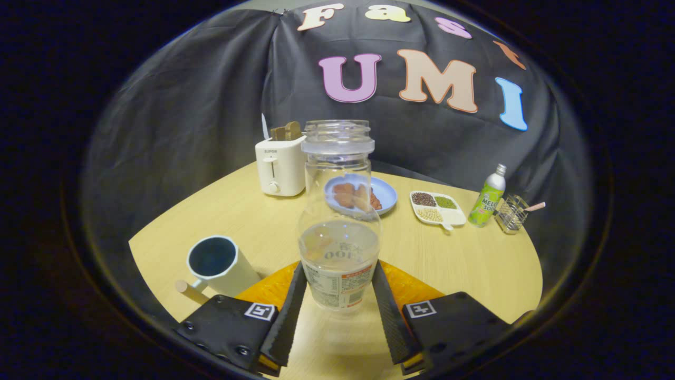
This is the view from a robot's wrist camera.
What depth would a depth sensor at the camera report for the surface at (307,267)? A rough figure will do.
11 cm.

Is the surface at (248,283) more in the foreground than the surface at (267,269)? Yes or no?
Yes.

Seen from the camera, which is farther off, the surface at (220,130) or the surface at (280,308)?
The surface at (220,130).

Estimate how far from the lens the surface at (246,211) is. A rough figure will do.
43 cm.

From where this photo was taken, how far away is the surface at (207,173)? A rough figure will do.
66 cm.

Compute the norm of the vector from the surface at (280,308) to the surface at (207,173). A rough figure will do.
88 cm.

